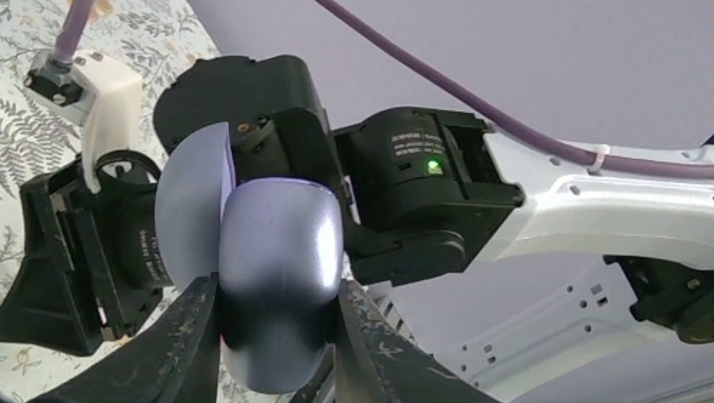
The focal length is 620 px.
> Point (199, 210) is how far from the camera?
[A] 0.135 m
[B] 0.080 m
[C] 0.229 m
A
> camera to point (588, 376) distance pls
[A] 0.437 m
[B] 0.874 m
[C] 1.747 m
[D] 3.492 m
B
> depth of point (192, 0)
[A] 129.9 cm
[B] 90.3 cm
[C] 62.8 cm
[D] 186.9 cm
B
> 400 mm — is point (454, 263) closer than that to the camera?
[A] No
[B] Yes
B
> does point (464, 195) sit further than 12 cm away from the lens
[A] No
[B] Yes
B
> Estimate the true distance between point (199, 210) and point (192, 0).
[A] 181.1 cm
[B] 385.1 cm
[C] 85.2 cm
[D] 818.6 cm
C
